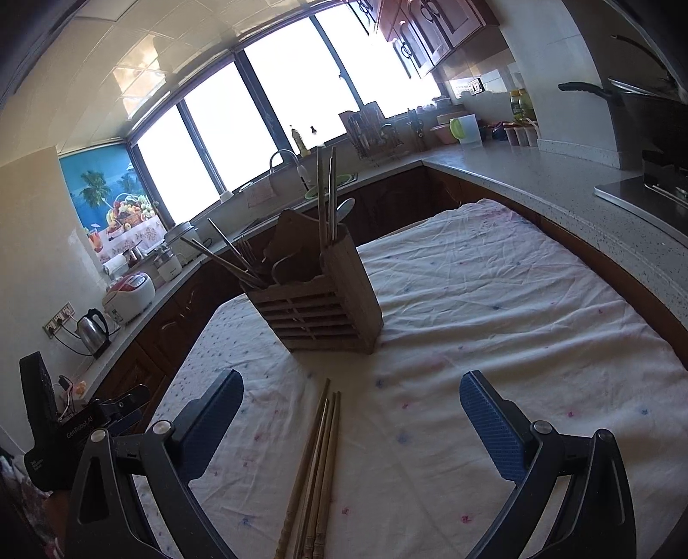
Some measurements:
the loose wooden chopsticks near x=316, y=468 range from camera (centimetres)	21
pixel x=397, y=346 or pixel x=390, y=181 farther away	pixel x=390, y=181
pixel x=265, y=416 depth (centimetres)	30
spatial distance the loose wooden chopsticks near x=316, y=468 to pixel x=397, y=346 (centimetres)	17
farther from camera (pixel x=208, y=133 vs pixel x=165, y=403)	pixel x=208, y=133
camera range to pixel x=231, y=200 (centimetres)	184
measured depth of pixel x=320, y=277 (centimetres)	27
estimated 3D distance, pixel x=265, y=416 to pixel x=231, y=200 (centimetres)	196
